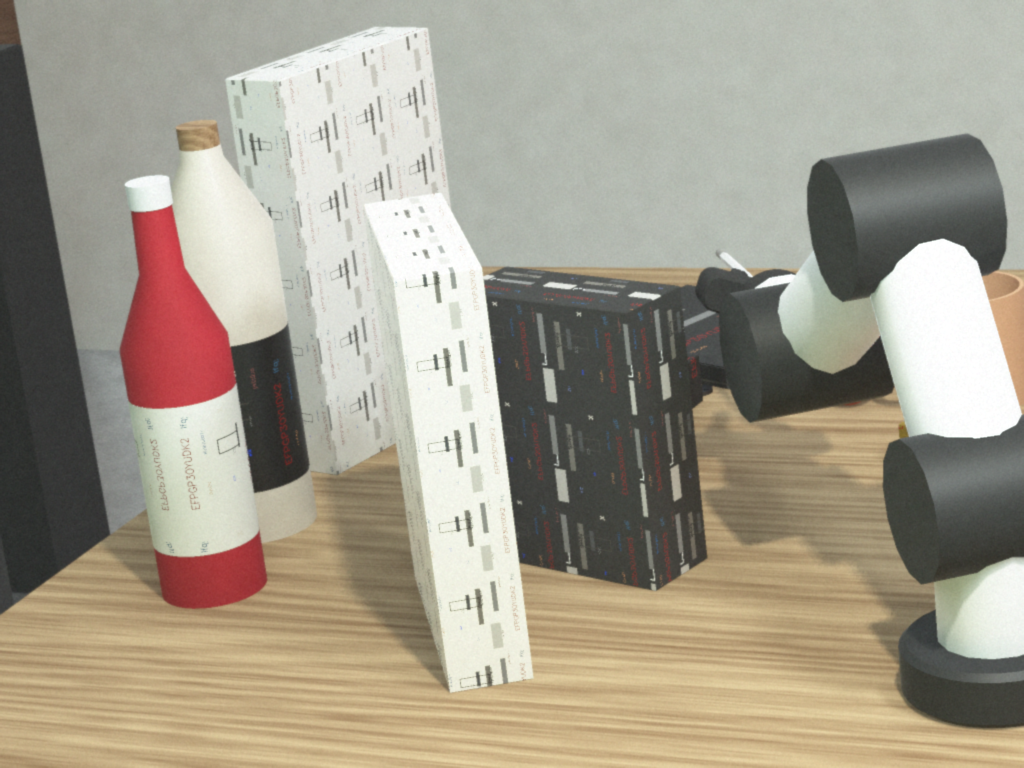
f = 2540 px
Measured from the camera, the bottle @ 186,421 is 5.7 feet away.
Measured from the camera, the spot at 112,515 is 14.3 feet away.
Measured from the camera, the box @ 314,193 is 6.4 feet away.
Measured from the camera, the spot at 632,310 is 5.5 feet away.
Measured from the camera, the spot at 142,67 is 16.5 feet away.
